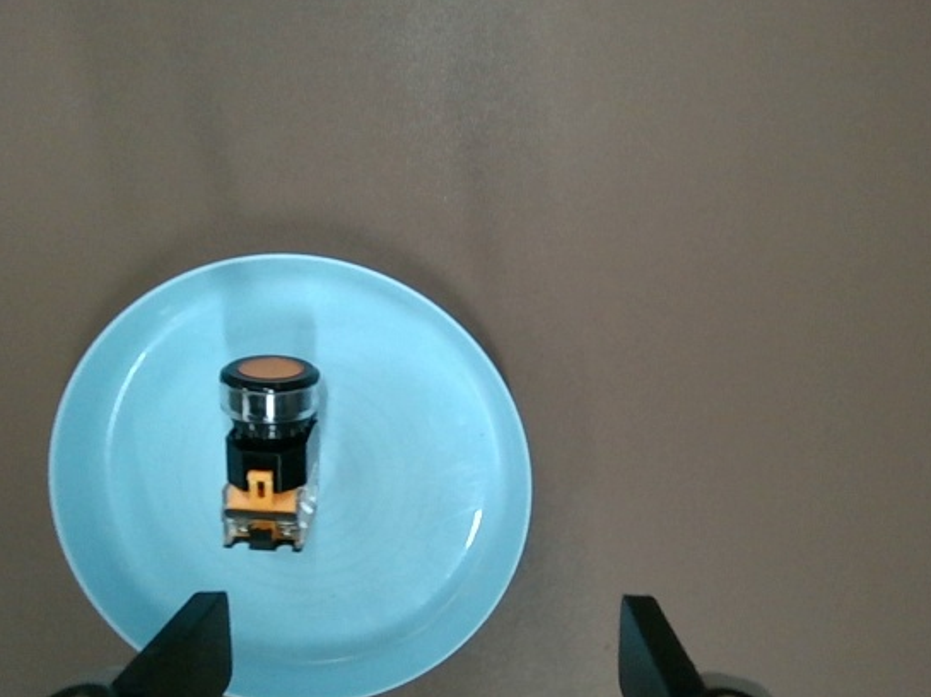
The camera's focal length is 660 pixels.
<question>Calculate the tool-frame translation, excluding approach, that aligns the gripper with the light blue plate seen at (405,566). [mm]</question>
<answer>16mm left / 27mm down.</answer>
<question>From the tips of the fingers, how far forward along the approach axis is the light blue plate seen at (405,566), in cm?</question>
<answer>11.5cm.</answer>
